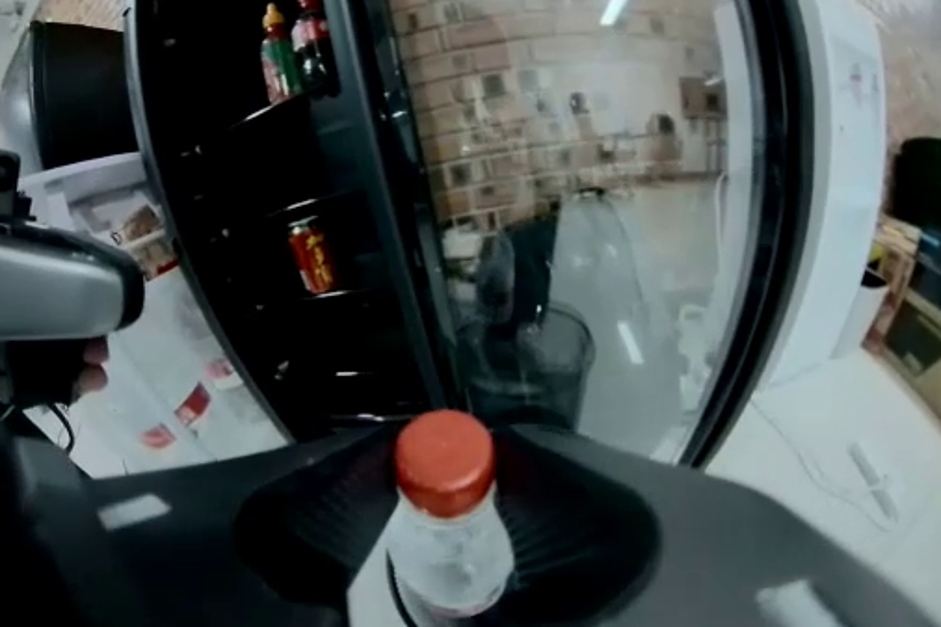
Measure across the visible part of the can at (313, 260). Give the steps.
Real span ≈ 10.8 cm
Endpoints: (301, 222), (324, 291)
Span in the image = √((324 − 301)² + (291 − 222)²) = 73 px
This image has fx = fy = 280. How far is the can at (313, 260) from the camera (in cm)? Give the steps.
Distance from the camera = focal length × real span / span in the image = 280 × 10.8 / 73 = 41.4 cm
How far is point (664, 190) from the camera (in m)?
0.579
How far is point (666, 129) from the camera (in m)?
0.512
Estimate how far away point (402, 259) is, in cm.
22.2
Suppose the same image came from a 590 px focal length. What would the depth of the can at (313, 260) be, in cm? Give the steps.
Distance from the camera = focal length × real span / span in the image = 590 × 10.8 / 73 = 87.3 cm
